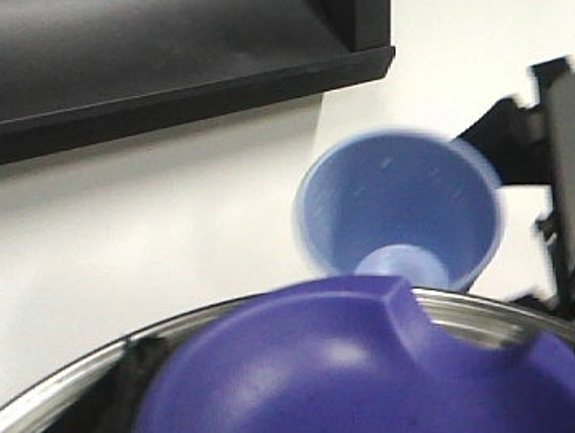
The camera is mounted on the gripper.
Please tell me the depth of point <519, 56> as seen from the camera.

0.728 metres

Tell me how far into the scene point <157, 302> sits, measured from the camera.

0.551 metres

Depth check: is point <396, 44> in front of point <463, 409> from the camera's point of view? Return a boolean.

False

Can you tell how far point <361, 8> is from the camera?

0.507 metres

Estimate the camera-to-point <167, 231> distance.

0.543 metres

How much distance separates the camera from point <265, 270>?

0.603 metres

